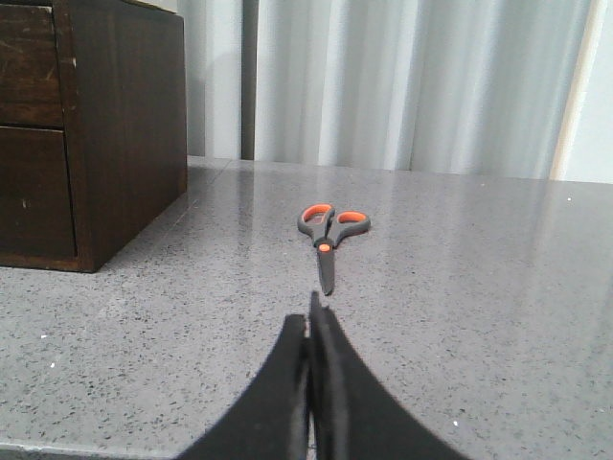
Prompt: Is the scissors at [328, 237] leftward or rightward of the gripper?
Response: Right.

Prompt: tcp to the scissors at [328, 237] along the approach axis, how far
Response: ~33.3 cm.

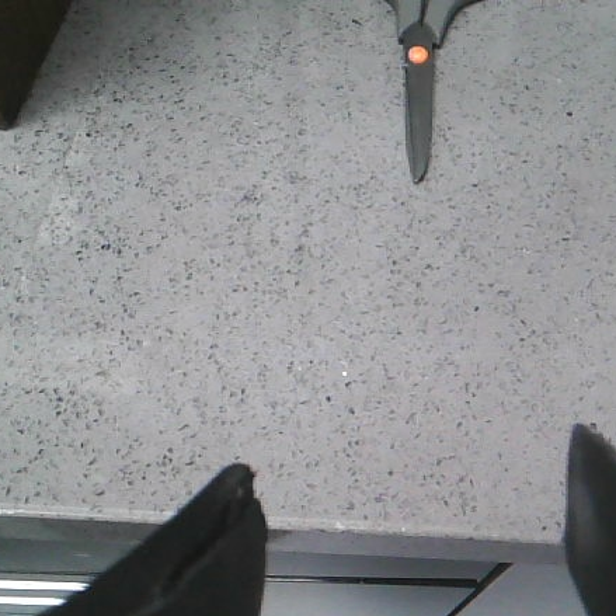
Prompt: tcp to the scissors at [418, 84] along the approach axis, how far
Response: ~27.1 cm.

